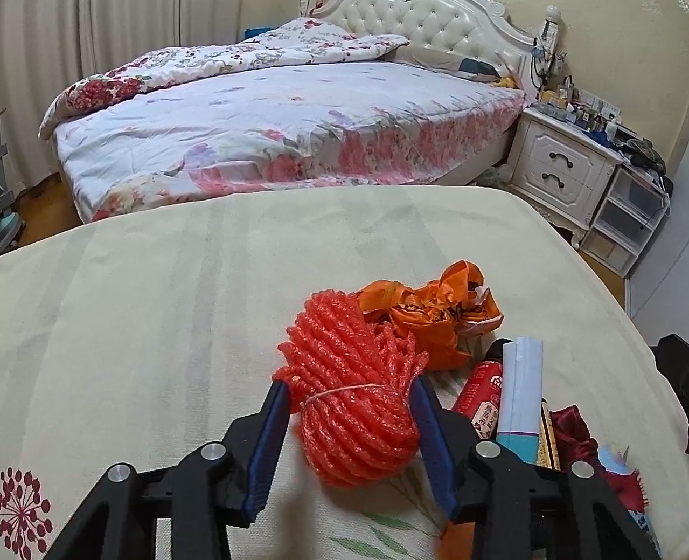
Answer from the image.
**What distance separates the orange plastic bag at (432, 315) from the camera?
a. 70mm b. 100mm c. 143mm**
c

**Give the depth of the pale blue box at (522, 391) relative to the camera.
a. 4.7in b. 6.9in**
a

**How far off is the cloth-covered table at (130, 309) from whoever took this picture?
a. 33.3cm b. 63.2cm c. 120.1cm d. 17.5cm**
d

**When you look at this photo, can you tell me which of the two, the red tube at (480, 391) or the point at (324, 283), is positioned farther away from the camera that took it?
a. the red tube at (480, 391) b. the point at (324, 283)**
b

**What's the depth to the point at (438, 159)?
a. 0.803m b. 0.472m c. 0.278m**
a

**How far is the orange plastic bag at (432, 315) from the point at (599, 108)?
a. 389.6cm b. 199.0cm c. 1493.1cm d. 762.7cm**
b

